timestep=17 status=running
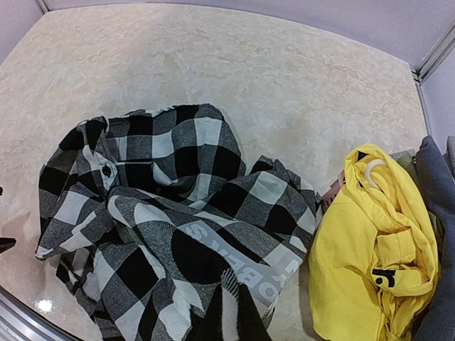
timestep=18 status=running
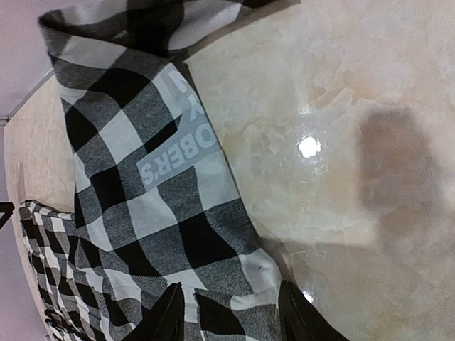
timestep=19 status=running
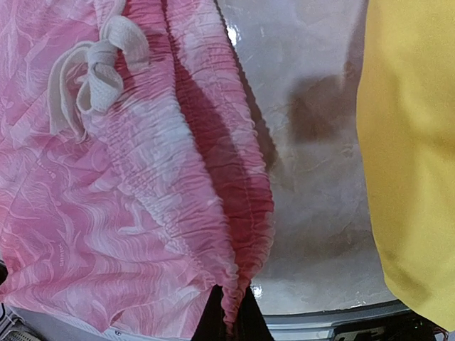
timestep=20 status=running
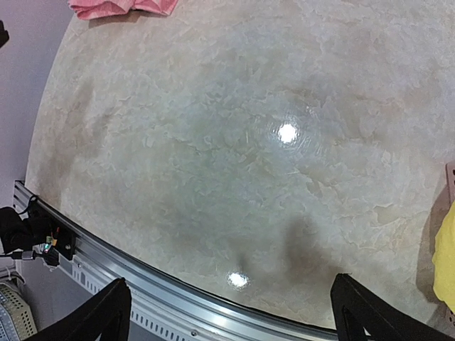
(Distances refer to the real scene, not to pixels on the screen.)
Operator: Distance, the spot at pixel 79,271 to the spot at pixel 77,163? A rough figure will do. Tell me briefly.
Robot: Roughly 23 cm.
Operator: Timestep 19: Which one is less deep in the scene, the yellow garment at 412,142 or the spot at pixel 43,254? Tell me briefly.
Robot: That would be the yellow garment at 412,142.
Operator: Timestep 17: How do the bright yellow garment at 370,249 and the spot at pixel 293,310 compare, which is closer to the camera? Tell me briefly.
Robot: The nearer one is the bright yellow garment at 370,249.
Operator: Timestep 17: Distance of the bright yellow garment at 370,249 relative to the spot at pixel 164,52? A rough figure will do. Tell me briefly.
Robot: My estimate is 46 cm.
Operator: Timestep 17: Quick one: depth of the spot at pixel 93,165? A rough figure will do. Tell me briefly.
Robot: Somewhere near 28 cm.
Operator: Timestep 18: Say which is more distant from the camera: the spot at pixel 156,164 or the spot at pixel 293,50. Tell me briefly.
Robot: The spot at pixel 156,164.
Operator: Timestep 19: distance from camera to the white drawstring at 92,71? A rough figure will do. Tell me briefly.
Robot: It's roughly 14 cm from the lens.
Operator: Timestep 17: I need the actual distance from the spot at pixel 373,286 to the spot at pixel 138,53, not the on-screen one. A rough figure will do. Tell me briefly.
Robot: That's roughly 53 cm.
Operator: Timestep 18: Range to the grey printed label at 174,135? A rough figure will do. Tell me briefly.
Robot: I'd say 17 cm.
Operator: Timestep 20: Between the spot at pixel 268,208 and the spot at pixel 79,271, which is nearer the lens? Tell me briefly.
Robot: I'd say the spot at pixel 268,208.
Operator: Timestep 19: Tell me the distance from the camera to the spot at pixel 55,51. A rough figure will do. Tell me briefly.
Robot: Looks like 15 cm.
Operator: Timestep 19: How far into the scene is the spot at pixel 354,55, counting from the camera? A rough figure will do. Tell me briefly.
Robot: Somewhere near 12 cm.
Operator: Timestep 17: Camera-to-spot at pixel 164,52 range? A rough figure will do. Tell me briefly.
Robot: Around 43 cm.
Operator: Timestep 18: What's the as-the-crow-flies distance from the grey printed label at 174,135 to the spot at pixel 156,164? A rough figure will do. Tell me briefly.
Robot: Close to 3 cm.
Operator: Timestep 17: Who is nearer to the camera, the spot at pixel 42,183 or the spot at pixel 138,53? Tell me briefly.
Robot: The spot at pixel 42,183 is closer to the camera.
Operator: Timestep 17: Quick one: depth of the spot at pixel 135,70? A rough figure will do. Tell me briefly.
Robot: The camera is 41 cm from the spot at pixel 135,70.
